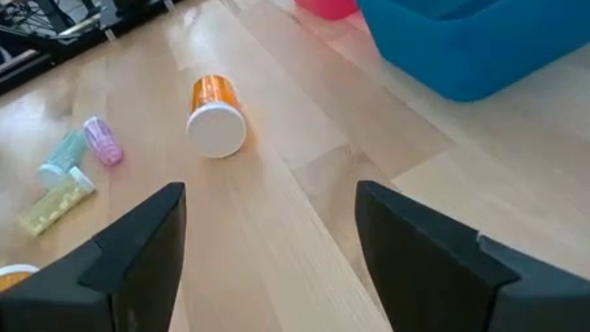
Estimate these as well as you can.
If the robot pushed the white cap at 217,132 sideways toward the pink-tinted bottle at 106,149, would it push to the right or left, as seen by the camera?
=> left
Rotating the image by a half turn, which half holds the pink-tinted bottle at 106,149, left or right?
=> right
